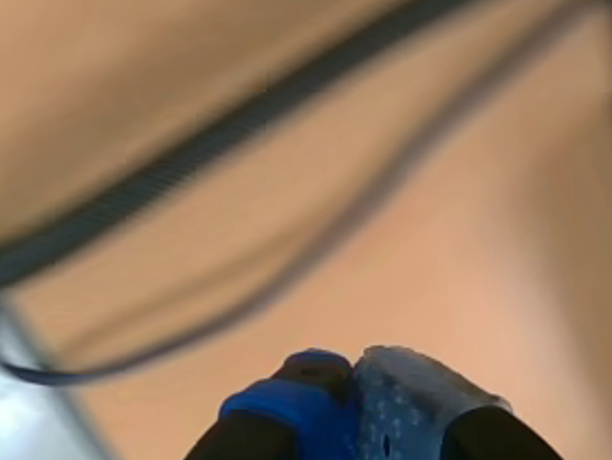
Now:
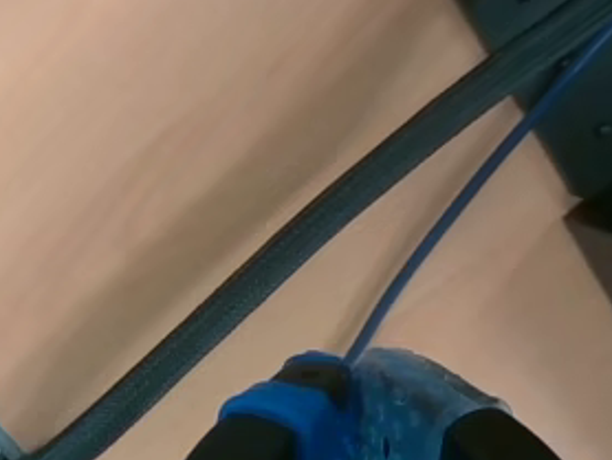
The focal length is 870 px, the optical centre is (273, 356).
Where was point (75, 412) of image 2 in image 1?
[46, 208]
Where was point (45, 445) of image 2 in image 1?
[9, 240]
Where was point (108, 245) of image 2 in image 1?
[122, 14]
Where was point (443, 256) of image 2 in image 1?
[485, 113]
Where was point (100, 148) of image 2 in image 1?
out of view
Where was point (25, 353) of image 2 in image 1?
out of view
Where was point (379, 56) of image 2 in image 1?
out of view
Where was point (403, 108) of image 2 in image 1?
out of view
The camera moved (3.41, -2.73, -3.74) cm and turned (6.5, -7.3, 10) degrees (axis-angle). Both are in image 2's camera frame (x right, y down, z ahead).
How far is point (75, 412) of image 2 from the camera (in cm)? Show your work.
Match in image 1: (46, 208)
Lens distortion: small
Without the rotation = (46, 208) rotated by (-6.5, 7.3, -10) degrees = (150, 341)
Shift in x = 150 − 75 = 75 px
Pixels from centre = 150 − 273 = -123 px
Depth = (focal length × move right − pixels from centre × move ahead) ÷ shift = (870 × 3.41 − (-123) × (-3.74)) ÷ 75 = (2966.7 − 460.02) ÷ 75 = 2506.68 ÷ 75 = 33.4 cm
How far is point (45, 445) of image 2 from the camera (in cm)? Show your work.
Match in image 1: (9, 240)
Lens distortion: small
Without the rotation = (9, 240) rotated by (-6.5, 7.3, -10) degrees = (120, 377)
Shift in x = 120 − 45 = 75 px
Pixels from centre = 120 − 273 = -153 px
Depth = (focal length × move right − pixels from centre × move ahead) ÷ shift = (870 × 3.41 − (-153) × (-3.74)) ÷ 75 = (2966.7 − 572.22) ÷ 75 = 2394.48 ÷ 75 = 31.9 cm
